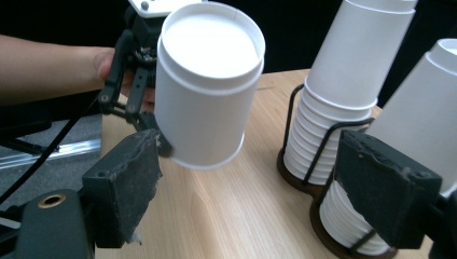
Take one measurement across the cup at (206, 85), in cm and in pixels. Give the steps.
Physical size ~ 6.3 cm
Edges: (157, 72), (252, 98)
Size in pixels = sqrt((252 - 157)**2 + (98 - 72)**2) = 98 px
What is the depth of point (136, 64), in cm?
21.9
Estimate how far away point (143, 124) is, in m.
0.190
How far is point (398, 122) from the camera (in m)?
0.191
